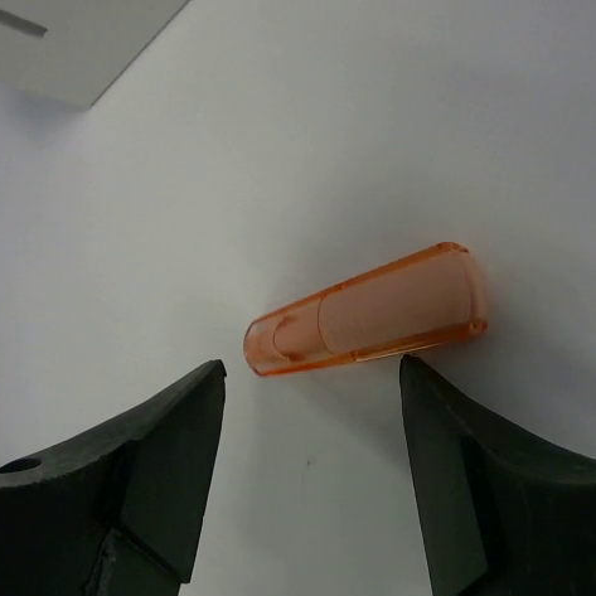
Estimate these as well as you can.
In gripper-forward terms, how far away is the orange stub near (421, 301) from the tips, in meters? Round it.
0.01 m.
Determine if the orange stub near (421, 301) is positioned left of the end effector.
No.
